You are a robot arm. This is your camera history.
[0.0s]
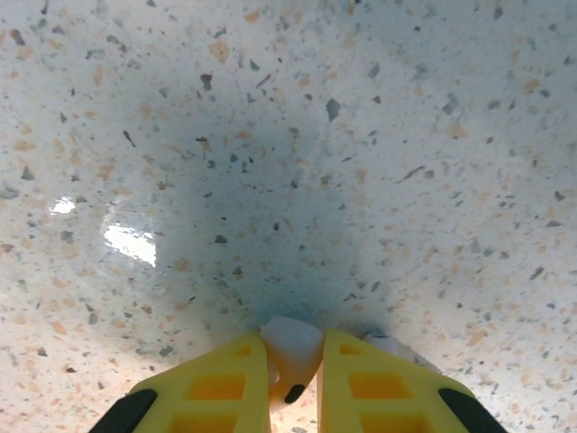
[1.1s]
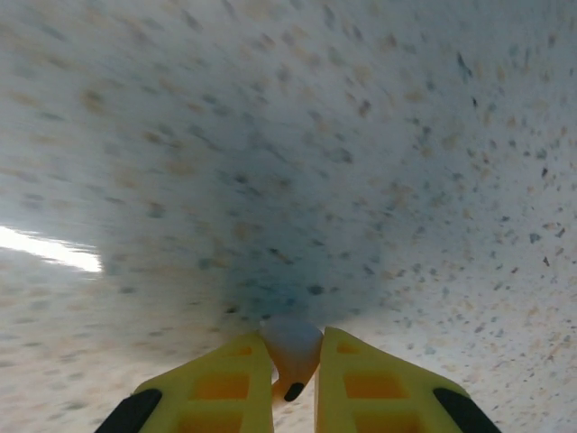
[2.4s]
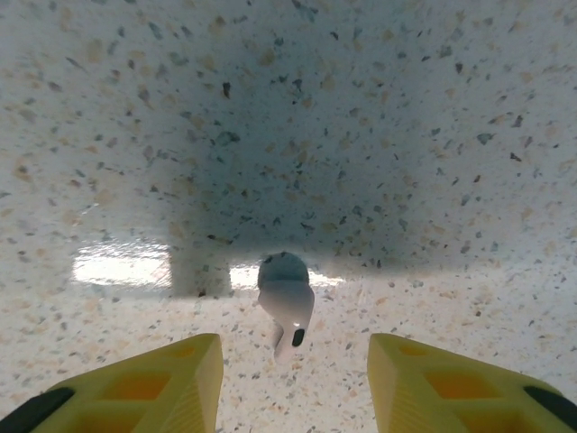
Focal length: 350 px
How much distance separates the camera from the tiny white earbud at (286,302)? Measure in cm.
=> 10.3
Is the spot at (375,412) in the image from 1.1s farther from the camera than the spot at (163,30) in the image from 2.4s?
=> no
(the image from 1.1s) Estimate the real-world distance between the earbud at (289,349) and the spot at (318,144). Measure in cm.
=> 5.0
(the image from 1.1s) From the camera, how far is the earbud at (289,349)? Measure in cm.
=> 8.7
